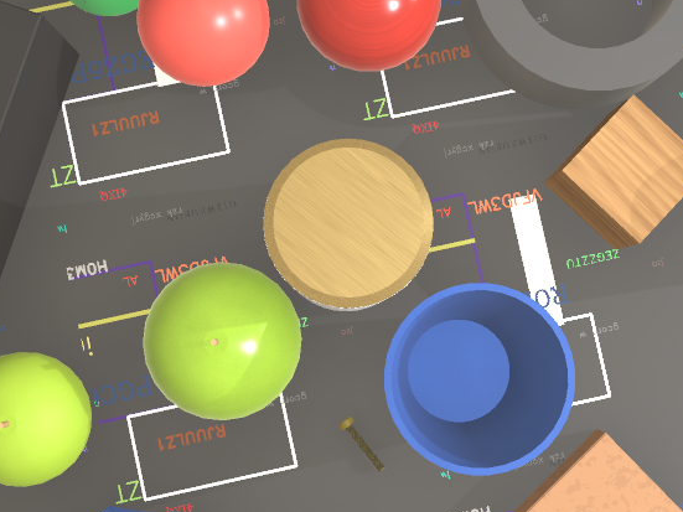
- Compared with the can at 347,223, is the block at 627,174 closer to the camera? Reply YES or NO.
- NO
- Depth reading at point 565,171 (metres)? Roughly is fine.
- 0.54 meters, roughly.
- How much distance separates the camera from the ball at 202,19 (metres)? Roughly is fine.
- Approximately 0.53 meters.
- Measured from the camera, is point 367,128 farther than point 342,207? Reply YES or NO.
- YES
- What's the camera's distance to the bolt at 361,443 (metres)? Roughly is fine.
- I'd say 0.58 meters.
